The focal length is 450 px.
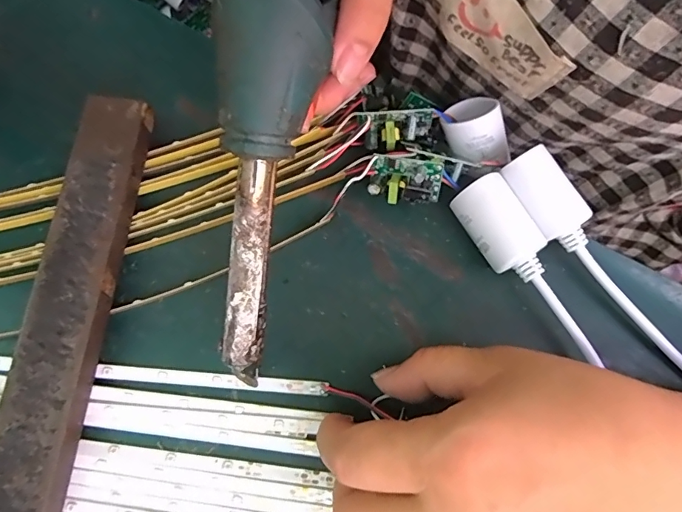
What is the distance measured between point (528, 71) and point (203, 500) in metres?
0.226

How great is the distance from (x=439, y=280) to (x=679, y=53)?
0.127 metres

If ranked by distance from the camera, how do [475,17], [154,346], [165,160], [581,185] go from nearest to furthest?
[475,17] → [154,346] → [165,160] → [581,185]

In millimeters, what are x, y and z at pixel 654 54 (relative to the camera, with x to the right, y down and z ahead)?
(107, -69, 155)

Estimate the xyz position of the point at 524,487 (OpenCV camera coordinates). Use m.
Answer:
(0.053, 0.066, 0.130)

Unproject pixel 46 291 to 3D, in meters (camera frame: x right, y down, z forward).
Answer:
(-0.128, 0.015, 0.198)

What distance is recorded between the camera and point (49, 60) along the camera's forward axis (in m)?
0.266

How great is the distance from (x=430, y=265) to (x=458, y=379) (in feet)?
0.228

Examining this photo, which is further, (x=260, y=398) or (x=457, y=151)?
(x=457, y=151)

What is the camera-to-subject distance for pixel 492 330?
0.723ft

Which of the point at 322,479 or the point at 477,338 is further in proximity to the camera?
the point at 477,338

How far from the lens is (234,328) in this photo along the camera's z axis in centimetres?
17.5

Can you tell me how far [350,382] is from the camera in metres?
0.212

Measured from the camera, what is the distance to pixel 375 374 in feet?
0.659

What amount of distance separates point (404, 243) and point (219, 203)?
0.096 m

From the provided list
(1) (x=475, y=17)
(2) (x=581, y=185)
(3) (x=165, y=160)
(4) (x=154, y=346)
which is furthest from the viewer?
(2) (x=581, y=185)

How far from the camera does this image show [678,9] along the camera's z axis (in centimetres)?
14.4

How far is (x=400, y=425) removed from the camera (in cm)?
15.2

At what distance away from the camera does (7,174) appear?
0.772ft

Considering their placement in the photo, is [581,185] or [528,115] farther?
[581,185]

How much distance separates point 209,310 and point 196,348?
0.061ft

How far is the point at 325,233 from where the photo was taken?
23.5 centimetres

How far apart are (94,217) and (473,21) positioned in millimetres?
189
